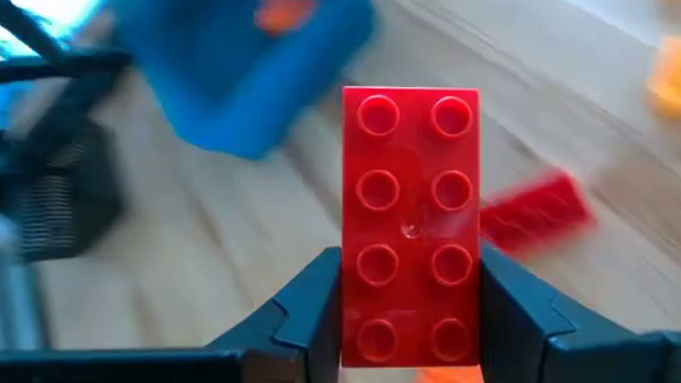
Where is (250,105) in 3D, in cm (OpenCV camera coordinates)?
(-6.7, -6.4, 31.2)

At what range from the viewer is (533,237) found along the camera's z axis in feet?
0.722

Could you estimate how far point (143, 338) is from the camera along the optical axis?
0.373 m

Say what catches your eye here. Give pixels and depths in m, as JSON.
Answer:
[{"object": "red block", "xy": [409, 218], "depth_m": 0.091}]

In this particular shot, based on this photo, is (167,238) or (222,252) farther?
(167,238)

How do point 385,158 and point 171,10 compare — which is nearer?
point 385,158

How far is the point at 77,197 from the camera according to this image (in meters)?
0.463

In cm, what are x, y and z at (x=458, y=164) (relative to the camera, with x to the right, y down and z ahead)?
(2.7, -0.6, 9.1)

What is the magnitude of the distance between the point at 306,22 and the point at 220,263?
206 millimetres

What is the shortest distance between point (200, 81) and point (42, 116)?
23.8 cm

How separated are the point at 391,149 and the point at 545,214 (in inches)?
6.43

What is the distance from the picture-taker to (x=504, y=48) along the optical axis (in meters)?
0.282

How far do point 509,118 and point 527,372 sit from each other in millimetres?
230

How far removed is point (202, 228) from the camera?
0.377 m

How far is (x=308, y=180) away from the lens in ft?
1.093

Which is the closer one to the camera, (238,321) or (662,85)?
(662,85)

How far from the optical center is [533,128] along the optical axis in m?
0.255

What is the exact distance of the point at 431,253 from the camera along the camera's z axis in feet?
0.296
